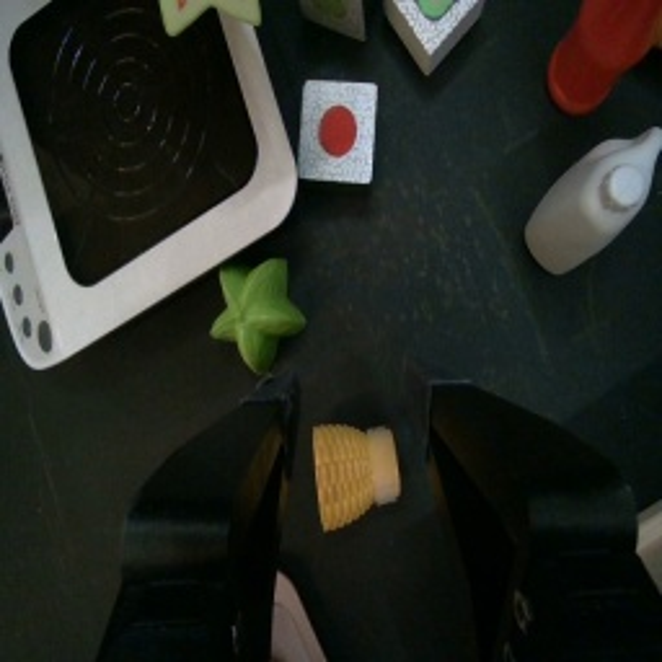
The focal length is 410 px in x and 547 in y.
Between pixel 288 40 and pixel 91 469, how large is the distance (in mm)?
227

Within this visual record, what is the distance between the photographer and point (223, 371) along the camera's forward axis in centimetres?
23.6

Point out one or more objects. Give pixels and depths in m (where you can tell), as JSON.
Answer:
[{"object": "red toy", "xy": [608, 50]}, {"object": "white bottle", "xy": [601, 205], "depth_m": 0.163}]

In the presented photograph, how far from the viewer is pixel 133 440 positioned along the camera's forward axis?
244mm

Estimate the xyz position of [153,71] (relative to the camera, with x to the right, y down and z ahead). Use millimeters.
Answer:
(-95, -106, 218)

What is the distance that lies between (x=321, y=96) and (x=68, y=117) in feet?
0.472

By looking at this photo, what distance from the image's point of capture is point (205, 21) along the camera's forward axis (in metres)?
0.212

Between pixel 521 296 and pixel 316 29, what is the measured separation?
0.160 metres

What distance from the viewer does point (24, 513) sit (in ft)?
0.837

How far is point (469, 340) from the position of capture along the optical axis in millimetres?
216

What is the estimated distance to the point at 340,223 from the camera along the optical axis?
0.227m

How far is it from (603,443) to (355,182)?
0.532ft

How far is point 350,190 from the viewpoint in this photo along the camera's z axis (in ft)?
0.731

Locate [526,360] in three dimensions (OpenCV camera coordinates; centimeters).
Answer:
(10.2, 1.1, 21.1)

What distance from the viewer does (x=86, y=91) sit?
0.225 metres
